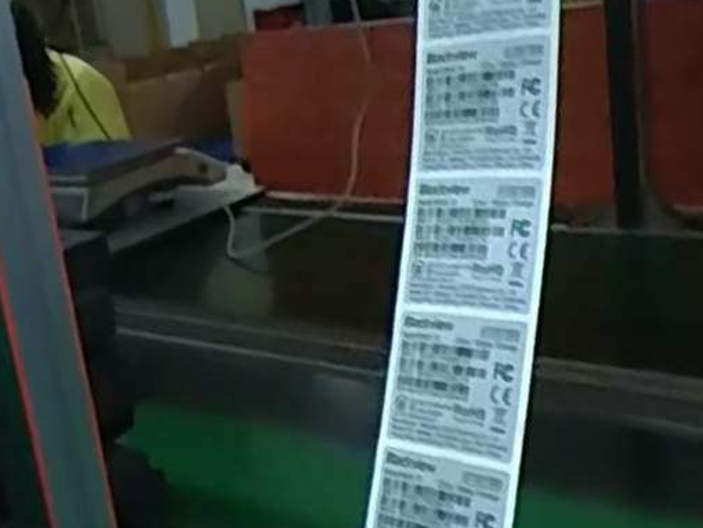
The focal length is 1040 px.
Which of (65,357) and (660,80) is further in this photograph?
(660,80)

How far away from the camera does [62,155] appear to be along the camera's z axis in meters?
2.35

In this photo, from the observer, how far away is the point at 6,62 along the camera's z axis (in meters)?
0.55

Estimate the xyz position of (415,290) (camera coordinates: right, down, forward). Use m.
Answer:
(0.017, 0.007, 0.289)

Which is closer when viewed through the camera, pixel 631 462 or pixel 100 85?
pixel 631 462

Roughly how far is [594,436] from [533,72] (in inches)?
53.43

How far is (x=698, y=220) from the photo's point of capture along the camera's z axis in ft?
4.41

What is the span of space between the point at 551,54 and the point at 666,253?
3.760ft

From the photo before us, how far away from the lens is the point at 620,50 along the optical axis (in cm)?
126.8

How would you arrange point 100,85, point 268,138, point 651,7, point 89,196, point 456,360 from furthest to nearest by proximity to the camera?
point 100,85, point 268,138, point 89,196, point 651,7, point 456,360

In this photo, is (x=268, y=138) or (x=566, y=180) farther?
(x=268, y=138)

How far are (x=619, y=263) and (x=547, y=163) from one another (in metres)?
1.14

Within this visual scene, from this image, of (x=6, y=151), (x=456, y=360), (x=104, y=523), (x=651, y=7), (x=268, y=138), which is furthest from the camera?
(x=268, y=138)

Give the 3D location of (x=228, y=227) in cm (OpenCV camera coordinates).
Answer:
(-18.8, -5.6, 158.4)

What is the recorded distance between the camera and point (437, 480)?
27.3 cm

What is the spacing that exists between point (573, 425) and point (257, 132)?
87.4 centimetres

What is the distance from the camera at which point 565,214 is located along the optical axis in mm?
1339

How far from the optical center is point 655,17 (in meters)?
1.26

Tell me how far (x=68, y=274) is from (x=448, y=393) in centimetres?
37.9

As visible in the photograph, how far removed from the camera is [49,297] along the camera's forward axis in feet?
1.91

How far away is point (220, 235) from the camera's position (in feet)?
5.13

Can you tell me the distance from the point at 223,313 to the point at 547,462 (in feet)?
1.72

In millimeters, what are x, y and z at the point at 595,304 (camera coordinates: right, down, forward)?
(317, 52, 1376)
